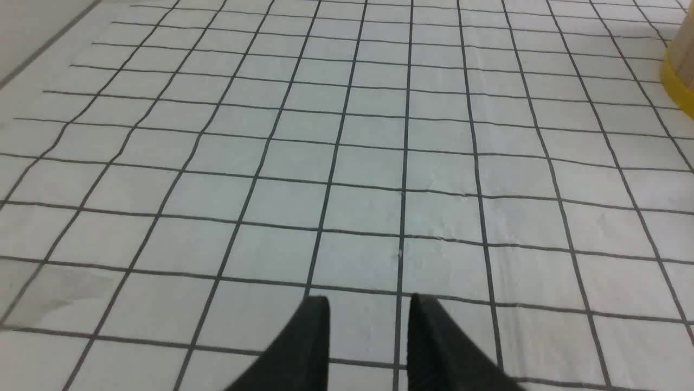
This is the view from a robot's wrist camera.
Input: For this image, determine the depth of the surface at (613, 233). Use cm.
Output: 28.4 centimetres
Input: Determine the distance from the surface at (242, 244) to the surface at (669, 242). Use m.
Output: 0.243 metres
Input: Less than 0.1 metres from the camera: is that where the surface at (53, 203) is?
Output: no
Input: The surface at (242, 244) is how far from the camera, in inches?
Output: 11.0 inches
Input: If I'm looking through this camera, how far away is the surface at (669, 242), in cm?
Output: 27.9 centimetres
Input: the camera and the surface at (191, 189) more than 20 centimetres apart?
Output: yes
